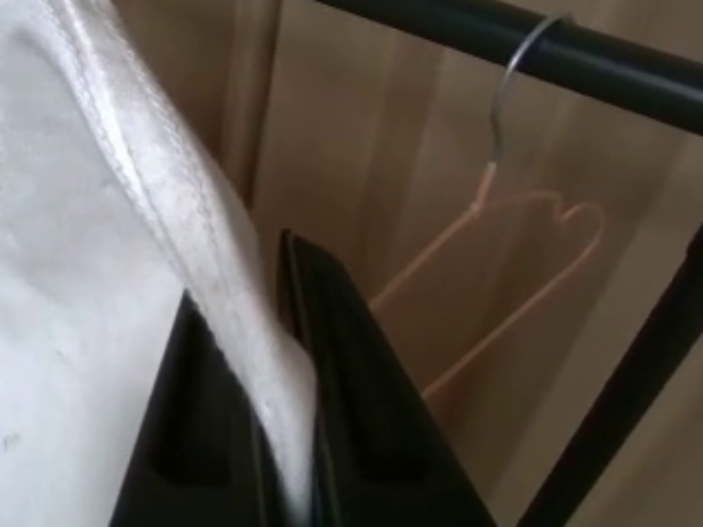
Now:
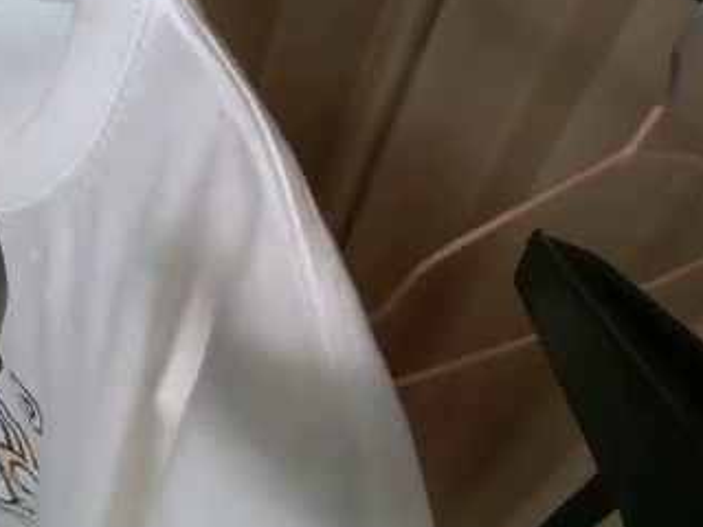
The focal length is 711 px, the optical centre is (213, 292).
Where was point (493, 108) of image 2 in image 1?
[344, 157]
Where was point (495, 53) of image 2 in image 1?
[334, 107]
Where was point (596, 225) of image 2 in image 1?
[464, 247]
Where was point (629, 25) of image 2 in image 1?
[447, 63]
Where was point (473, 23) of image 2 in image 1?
[307, 82]
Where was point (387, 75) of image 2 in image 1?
[240, 142]
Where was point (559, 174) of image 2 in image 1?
[419, 207]
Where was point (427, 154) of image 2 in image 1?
[294, 209]
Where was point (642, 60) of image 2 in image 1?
[466, 93]
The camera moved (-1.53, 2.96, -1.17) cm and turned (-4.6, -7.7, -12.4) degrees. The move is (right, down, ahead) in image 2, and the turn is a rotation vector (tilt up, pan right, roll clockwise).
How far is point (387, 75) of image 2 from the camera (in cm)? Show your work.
Match in image 1: (240, 142)
Lens distortion: small
Without the rotation = (240, 142) rotated by (4.6, 7.7, 12.4) degrees = (377, 99)
Disparity in y = 99 - 75 = 24 px
Pixels from centre = 99 - 292 = -193 px
Depth = (focal length · move down - pixels from centre · move ahead) / disparity = (711 · 2.96 - (-193) · (-1.17)) / 24 = (2104.56 - 225.81) / 24 = 1878.75 / 24 = 78.3 cm
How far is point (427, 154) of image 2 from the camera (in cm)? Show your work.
Match in image 1: (294, 209)
Lens distortion: small
Without the rotation = (294, 209) rotated by (4.6, 7.7, 12.4) degrees = (417, 179)
Disparity in y = 179 - 154 = 25 px
Pixels from centre = 179 - 292 = -113 px
Depth = (focal length · move down - pixels from centre · move ahead) / disparity = (711 · 2.96 - (-113) · (-1.17)) / 25 = (2104.56 - 132.21) / 25 = 1972.35 / 25 = 78.9 cm
